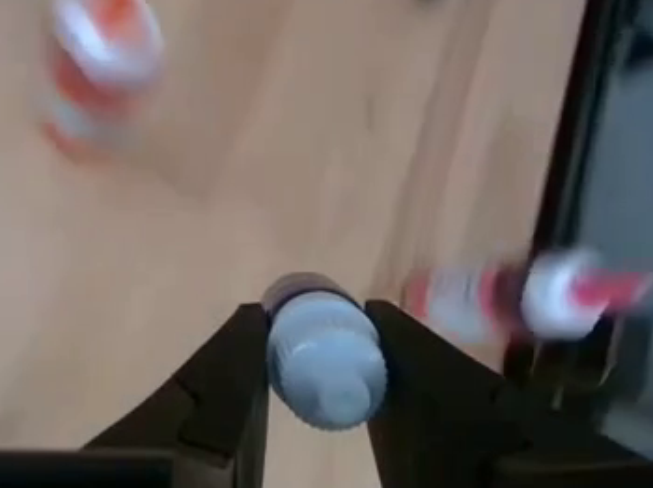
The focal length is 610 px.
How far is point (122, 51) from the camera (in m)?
0.18
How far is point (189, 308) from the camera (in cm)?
27.6
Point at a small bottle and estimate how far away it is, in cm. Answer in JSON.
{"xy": [540, 300], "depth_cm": 24.0}
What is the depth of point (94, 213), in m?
0.27
